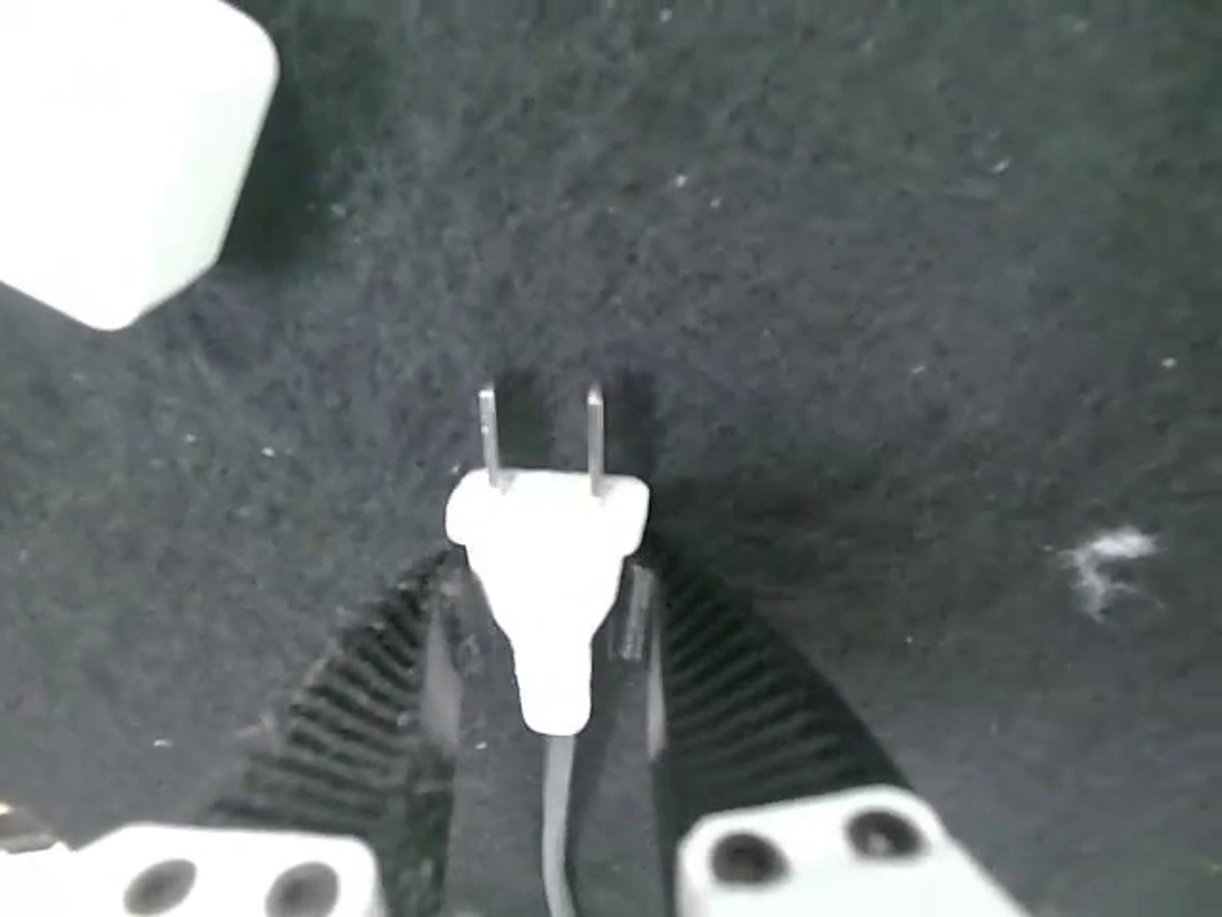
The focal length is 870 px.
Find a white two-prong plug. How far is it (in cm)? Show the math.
Position in the image: (548, 535)
Opposite edges: (447, 525), (620, 576)
Apparent size = sqrt((620 - 447)^2 + (576 - 525)^2) = 180 px
Physical size: about 2.4 cm
Depth = focal length * physical size / apparent size = 870 * 2.4 / 180 = 11.6 cm
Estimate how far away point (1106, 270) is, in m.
0.09
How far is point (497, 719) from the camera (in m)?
0.14
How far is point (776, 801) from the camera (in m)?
0.08
